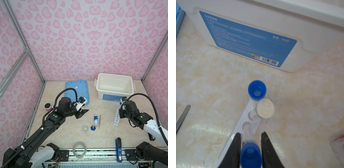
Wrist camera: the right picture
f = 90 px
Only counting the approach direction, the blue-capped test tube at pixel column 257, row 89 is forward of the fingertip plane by 0.8 centimeters.
